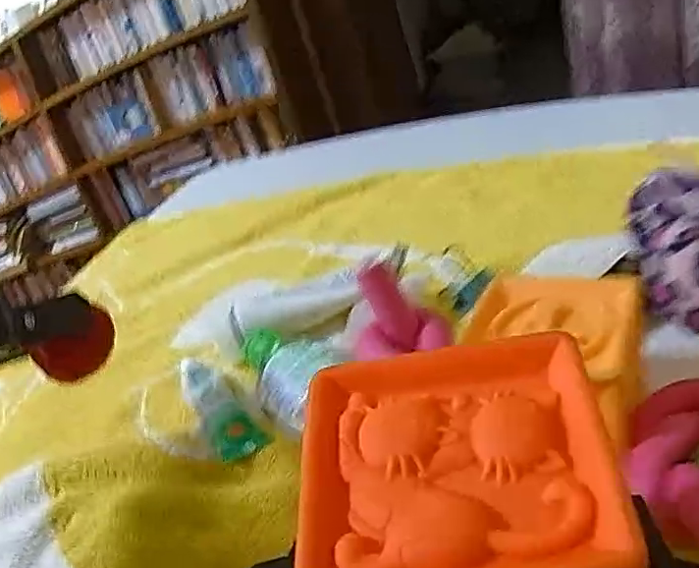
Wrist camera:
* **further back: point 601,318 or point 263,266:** point 263,266
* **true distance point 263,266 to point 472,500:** 338 mm
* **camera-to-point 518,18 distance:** 3511 mm
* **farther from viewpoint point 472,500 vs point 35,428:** point 35,428
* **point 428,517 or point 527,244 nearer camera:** point 428,517
